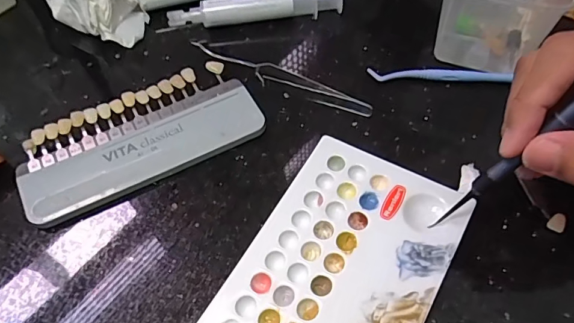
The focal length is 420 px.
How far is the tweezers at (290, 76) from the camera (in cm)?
27.8
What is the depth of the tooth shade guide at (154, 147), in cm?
26.1
